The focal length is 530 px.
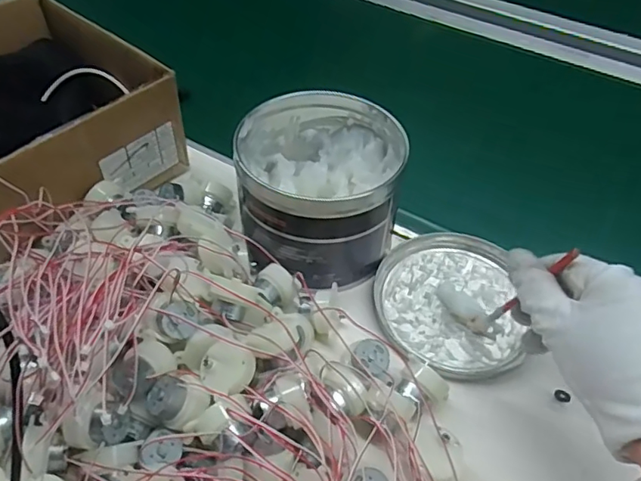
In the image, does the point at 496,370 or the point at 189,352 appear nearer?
the point at 189,352

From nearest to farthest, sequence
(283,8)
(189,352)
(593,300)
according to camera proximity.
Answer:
(593,300)
(189,352)
(283,8)

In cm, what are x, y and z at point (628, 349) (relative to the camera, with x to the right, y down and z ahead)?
(15.9, 5.6, 27.6)

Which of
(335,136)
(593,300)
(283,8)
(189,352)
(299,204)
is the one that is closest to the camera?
(593,300)

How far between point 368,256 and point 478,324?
0.319ft

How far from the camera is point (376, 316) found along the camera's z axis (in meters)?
0.411

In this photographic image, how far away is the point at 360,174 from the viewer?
444 millimetres

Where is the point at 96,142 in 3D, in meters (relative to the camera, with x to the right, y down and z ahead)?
(-0.171, -0.075, 0.408)

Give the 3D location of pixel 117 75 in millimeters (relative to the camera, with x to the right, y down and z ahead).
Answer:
(-183, -149, 482)

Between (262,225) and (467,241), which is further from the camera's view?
(467,241)

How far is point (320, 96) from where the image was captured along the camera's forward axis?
423 millimetres

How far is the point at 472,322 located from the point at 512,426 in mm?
78

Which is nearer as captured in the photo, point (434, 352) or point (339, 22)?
point (434, 352)

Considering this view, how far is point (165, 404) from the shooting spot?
30.8 centimetres

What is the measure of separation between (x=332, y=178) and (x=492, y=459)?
247 millimetres

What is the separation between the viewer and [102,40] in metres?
0.470

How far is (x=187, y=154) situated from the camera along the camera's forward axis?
1.640ft

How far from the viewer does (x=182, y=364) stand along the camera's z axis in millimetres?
339

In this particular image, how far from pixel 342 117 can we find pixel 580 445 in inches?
11.87

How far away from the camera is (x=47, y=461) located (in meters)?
0.309

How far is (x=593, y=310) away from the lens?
29.0 centimetres

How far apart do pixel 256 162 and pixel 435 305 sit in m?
0.189

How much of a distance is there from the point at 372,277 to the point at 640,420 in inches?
8.05
